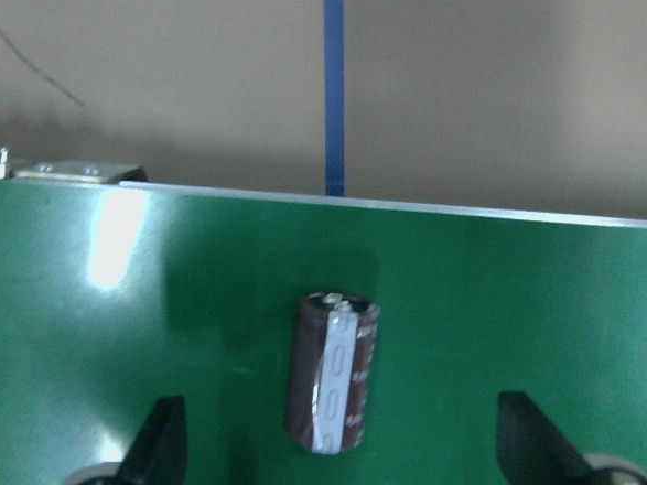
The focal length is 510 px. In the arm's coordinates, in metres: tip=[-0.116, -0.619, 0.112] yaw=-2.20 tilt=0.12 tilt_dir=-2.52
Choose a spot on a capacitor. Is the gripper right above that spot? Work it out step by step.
Capacitor: pixel (336, 327)
Going straight down, the gripper lands at: (322, 368)
Error right in the picture: about 0.005 m
Error up in the picture: about 0.016 m
Picture right, in the arm's axes = (cos(yaw), sin(yaw)) = (cos(-2.20), sin(-2.20)) = (-0.589, -0.808)
Picture up, in the arm's axes = (-sin(yaw), cos(yaw)) = (0.808, -0.589)
Move = error right * picture right + error up * picture up = 0.005 * (-0.589, -0.808) + 0.016 * (0.808, -0.589) = (0.010, -0.013) m
Goal = tip + move = (-0.116, -0.619) + (0.010, -0.013) = (-0.106, -0.632) m
Distance to move = sqrt(0.010^2 + (-0.013)^2) = 0.016 m
Lined up (within 0.02 m)? 0.016 < 0.02, so yes
